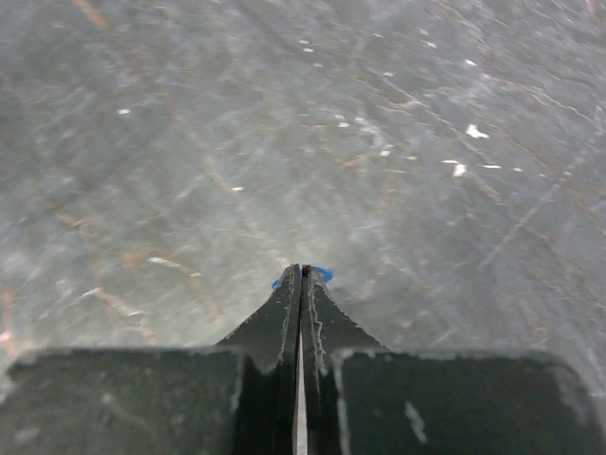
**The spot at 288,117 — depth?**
approximately 255 mm

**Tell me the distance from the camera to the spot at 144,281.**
approximately 242 mm

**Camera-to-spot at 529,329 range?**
approximately 198 mm

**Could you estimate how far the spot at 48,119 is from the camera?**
approximately 290 mm

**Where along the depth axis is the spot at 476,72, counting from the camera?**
approximately 240 mm

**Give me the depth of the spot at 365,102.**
approximately 248 mm

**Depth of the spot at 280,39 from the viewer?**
approximately 273 mm

